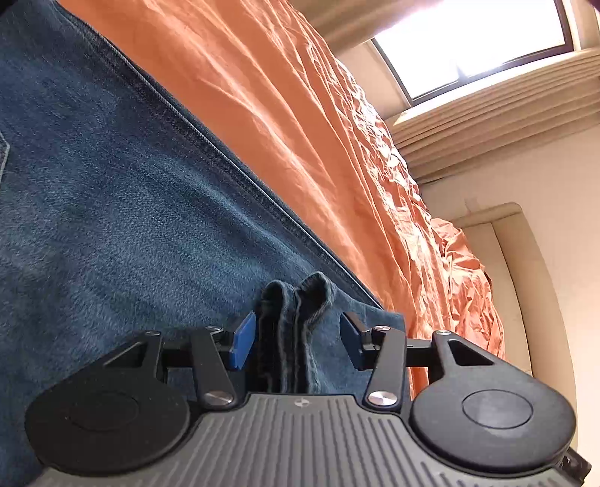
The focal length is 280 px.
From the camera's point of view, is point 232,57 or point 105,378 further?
point 232,57

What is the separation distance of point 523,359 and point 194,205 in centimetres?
151.6

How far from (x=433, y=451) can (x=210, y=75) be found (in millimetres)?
244

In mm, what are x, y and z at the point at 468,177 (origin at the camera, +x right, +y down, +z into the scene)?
(1252, -538, 1761)

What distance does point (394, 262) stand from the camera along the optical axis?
45.7 cm

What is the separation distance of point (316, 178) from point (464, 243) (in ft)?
4.017

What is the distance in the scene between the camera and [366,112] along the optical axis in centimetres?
77.6

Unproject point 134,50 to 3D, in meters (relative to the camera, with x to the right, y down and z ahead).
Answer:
(-0.112, -0.134, 0.126)

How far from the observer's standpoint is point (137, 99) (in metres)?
0.114

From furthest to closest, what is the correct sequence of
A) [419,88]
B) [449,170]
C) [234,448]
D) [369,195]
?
[449,170] > [419,88] > [369,195] > [234,448]

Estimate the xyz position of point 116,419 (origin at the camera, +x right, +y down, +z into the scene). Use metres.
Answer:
(-0.042, 0.038, 0.044)

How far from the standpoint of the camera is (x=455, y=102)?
1324 mm

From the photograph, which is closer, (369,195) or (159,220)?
(159,220)

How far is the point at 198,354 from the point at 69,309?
51 mm

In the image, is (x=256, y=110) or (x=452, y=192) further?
(x=452, y=192)

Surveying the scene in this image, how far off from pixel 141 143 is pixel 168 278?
0.228ft

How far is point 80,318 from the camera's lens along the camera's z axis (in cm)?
7.5

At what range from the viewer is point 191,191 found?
138 mm

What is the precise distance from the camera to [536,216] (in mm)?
1282

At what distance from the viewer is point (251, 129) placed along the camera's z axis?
0.214m

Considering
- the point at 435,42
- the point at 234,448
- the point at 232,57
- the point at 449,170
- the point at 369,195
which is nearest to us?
the point at 234,448

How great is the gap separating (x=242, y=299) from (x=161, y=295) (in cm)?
5.1

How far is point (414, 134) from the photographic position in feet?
5.189
